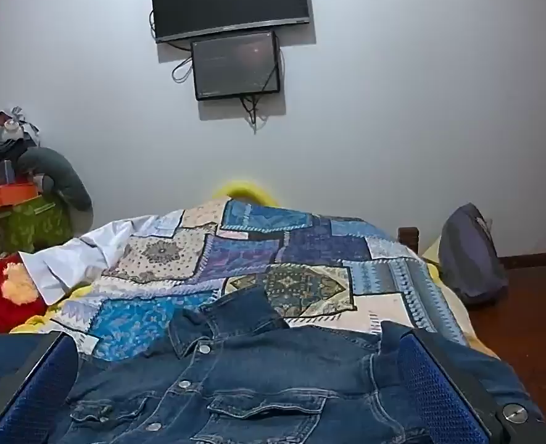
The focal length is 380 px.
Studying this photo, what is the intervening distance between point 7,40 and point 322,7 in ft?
6.15

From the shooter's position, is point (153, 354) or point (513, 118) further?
point (513, 118)

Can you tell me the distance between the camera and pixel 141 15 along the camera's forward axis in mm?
1654

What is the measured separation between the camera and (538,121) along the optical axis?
1620mm

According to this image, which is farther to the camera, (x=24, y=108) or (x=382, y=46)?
(x=24, y=108)

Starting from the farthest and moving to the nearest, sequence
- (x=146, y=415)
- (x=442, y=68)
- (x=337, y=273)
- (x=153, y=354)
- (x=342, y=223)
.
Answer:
(x=442, y=68), (x=342, y=223), (x=337, y=273), (x=153, y=354), (x=146, y=415)

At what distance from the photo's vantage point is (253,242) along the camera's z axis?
3.340ft

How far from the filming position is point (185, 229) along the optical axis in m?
1.07

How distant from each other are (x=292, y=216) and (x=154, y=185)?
3.517 feet

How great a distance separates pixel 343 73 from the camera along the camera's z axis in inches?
65.79

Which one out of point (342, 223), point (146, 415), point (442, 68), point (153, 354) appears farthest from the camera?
point (442, 68)

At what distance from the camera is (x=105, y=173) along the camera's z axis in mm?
1923

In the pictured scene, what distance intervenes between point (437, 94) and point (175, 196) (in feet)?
4.69

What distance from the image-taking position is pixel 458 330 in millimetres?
545

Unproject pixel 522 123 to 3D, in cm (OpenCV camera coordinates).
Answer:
(132.7, -50.6, 163.8)

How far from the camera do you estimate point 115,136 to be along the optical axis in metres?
1.86

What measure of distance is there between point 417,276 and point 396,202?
116.8 cm

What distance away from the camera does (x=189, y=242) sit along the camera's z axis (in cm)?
101.6

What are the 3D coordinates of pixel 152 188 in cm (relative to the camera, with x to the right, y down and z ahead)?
(-63.3, -18.0, 192.9)

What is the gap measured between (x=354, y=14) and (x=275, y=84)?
1.726 ft

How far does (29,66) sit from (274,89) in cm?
146.4

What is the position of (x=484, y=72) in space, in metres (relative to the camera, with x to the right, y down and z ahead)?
(1.081, -0.737, 1.587)
